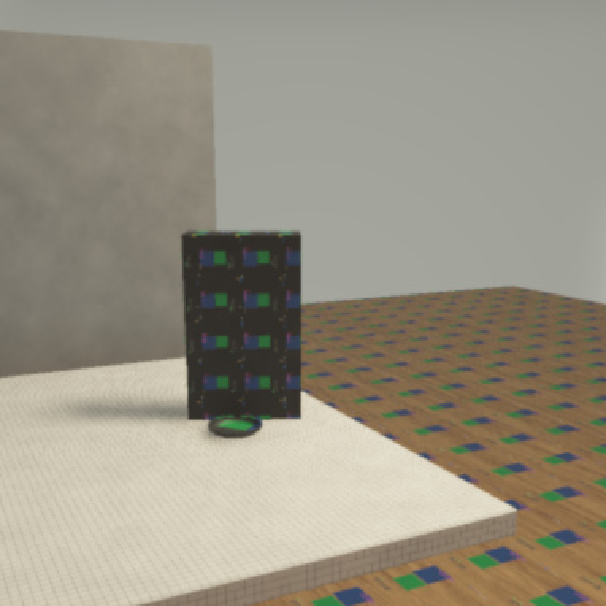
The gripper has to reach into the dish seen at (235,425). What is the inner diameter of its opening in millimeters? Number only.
67
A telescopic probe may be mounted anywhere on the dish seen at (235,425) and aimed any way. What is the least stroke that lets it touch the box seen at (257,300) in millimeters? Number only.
14
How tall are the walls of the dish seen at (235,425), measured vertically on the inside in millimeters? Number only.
9
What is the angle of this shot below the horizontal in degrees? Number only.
10
